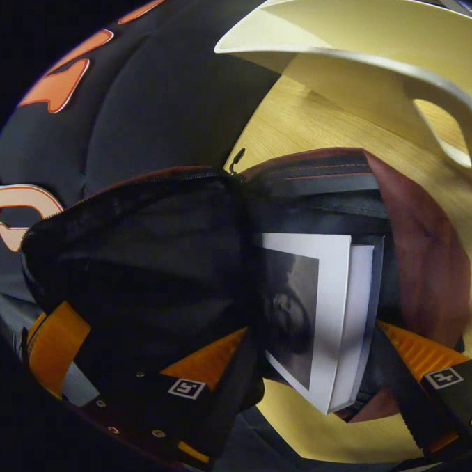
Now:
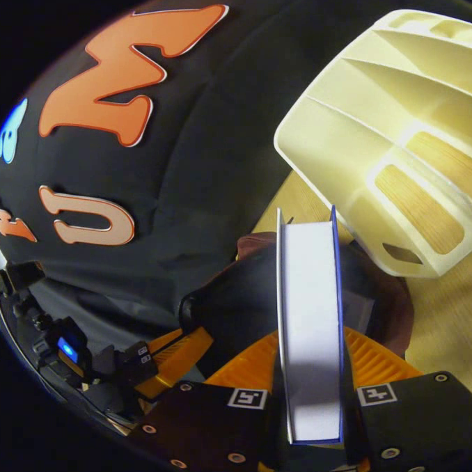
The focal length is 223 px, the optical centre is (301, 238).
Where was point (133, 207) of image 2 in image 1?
[58, 190]
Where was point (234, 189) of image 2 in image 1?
[171, 150]
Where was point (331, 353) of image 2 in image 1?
moved
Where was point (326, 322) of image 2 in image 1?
moved
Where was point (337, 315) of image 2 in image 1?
moved
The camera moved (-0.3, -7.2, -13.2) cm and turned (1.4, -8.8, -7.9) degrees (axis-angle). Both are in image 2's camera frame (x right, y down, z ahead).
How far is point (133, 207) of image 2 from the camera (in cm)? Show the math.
Match in image 1: (58, 190)
Lens distortion: too large to triangulate
Depth by eye ≈ 40.9 cm
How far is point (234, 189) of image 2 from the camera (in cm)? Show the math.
Match in image 1: (171, 150)
Lens distortion: too large to triangulate
Depth by eye ≈ 50.5 cm
